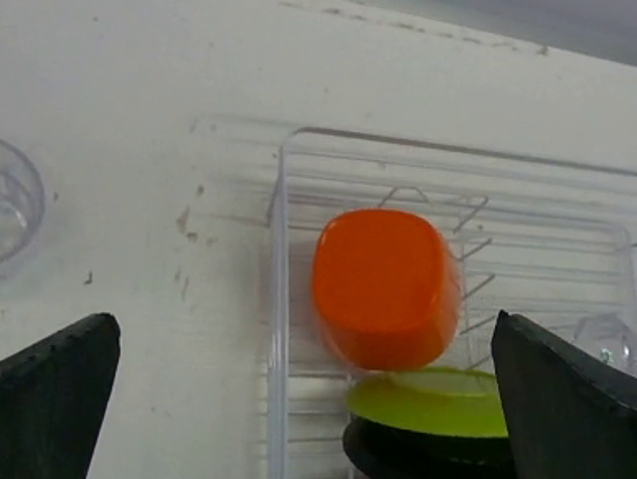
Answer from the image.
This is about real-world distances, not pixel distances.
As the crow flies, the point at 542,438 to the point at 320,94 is 490 millimeters.
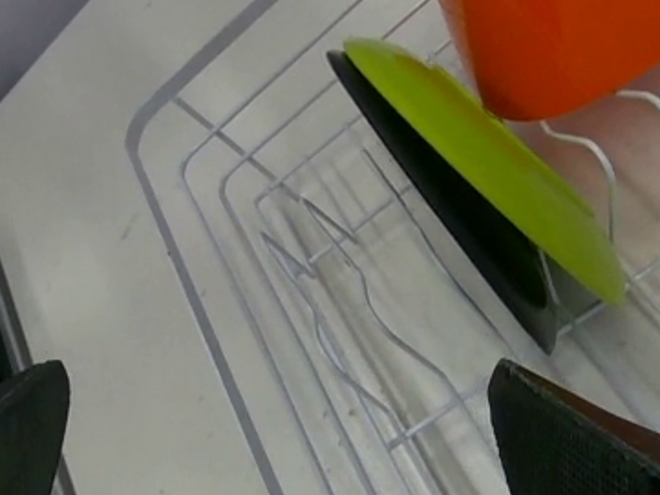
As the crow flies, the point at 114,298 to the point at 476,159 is 337 millimeters.
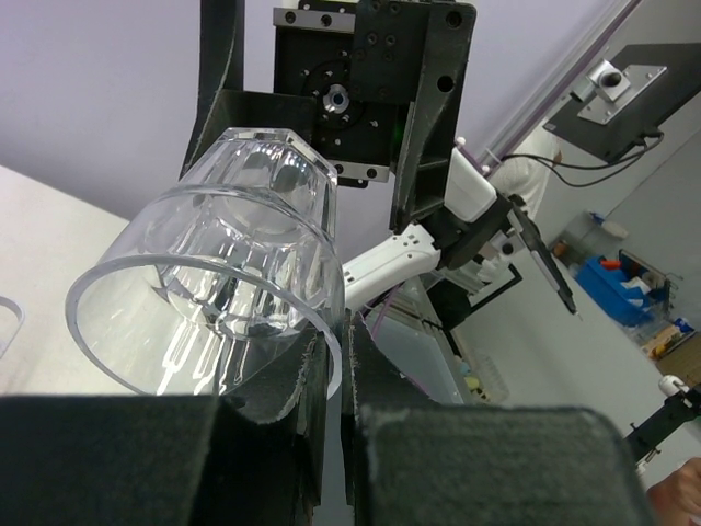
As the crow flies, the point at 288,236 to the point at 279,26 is 167 millimeters.
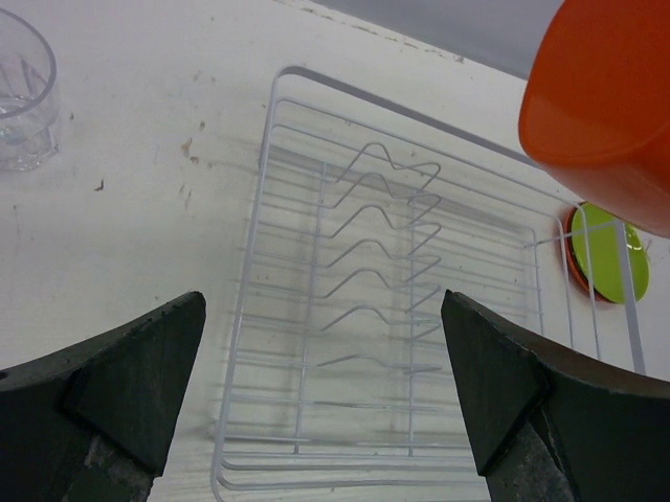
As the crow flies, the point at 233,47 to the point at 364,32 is 178 millimeters.
